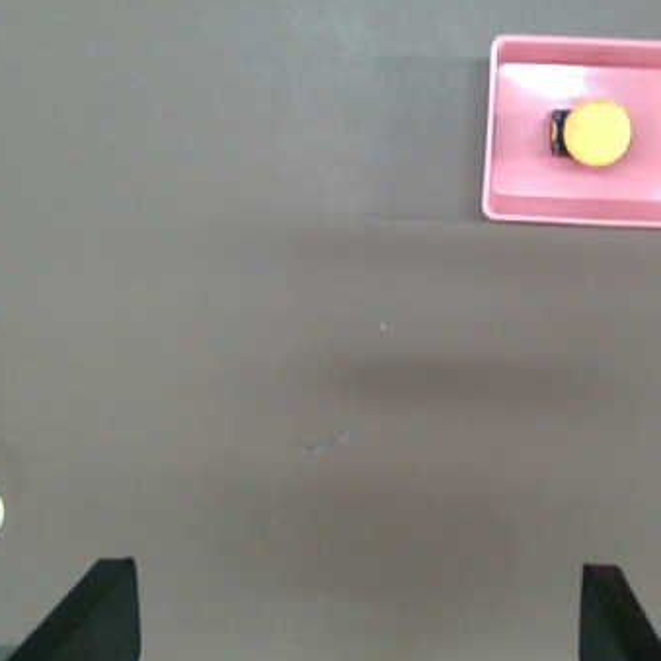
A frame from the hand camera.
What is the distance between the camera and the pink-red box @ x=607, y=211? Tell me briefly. The depth is 50.4 cm.
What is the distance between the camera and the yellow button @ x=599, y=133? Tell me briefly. The depth is 44.2 cm.
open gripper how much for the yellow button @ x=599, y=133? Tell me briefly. About 4.0 cm.
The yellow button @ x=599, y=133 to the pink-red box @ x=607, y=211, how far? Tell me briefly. Close to 7.5 cm.
